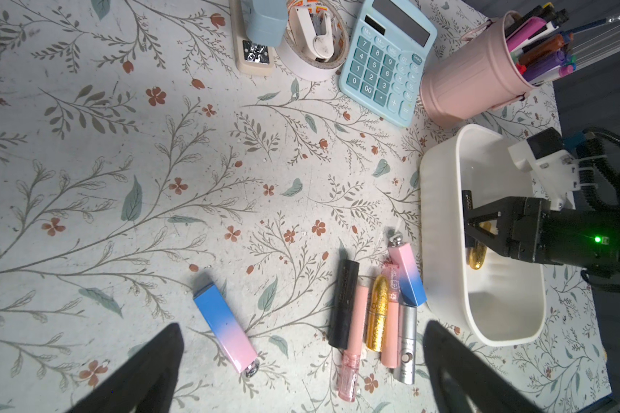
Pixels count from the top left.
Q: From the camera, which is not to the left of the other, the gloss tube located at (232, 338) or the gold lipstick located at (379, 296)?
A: The gold lipstick.
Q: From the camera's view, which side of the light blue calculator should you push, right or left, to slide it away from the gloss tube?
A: Left.
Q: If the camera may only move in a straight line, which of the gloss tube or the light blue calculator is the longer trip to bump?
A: The light blue calculator.
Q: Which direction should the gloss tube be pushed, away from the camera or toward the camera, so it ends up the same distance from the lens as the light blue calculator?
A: Away from the camera.
